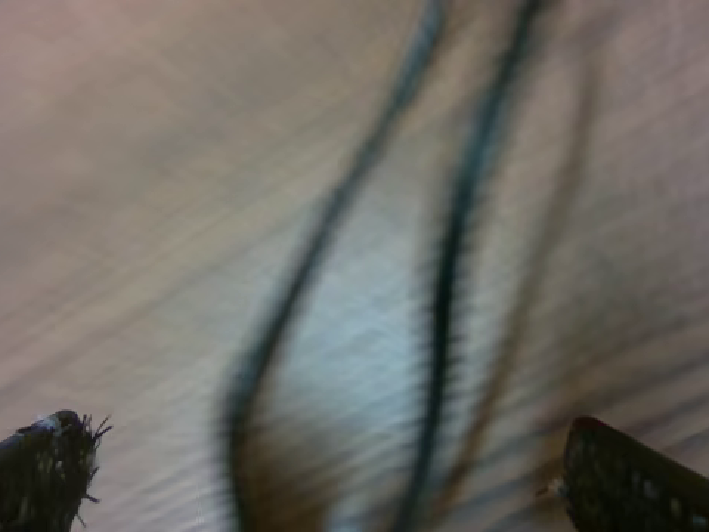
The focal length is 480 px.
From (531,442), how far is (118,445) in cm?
11.7

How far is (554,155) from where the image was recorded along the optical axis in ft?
0.42

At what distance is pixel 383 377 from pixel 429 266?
32 mm

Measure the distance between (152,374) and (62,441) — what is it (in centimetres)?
6.2

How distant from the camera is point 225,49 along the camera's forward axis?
0.16 metres

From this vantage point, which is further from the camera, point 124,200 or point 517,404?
point 124,200

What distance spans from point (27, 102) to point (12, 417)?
4.56 inches

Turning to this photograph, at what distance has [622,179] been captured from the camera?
0.406ft

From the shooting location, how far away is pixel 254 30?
15.9 cm

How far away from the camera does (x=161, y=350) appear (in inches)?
5.66

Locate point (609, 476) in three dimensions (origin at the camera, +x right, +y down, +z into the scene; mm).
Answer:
(43, 36, 83)

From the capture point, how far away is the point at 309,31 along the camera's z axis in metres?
0.15

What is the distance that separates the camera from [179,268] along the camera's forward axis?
14.8 centimetres

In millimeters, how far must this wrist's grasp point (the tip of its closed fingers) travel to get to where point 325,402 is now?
35

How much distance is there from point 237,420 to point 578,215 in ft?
0.35

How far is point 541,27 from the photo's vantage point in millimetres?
136

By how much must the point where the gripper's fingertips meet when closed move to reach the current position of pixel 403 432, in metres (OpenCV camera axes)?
(0.017, 0.008, 0.029)

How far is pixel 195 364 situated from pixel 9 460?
0.07 metres

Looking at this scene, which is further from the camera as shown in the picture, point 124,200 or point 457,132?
point 124,200

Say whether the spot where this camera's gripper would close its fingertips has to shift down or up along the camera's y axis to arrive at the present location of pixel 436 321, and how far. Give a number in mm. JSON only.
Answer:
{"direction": "up", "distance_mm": 20}

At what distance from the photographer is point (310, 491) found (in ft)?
0.41

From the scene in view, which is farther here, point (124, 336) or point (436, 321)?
point (124, 336)

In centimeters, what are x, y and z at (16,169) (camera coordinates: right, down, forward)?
(-12.6, -3.6, 17.1)

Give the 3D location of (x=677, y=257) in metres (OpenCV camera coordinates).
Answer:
(0.077, -0.002, 0.118)

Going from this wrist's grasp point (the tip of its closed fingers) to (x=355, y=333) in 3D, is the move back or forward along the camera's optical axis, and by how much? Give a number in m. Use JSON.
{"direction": "forward", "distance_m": 0.037}
